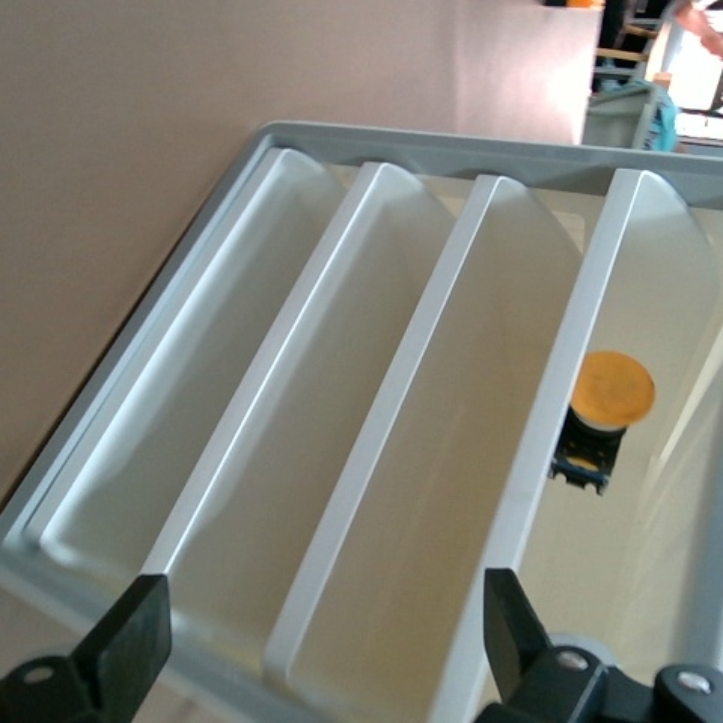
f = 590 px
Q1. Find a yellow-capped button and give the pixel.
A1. (603,414)

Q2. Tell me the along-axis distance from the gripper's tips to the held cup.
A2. I can't find the held cup in this picture.

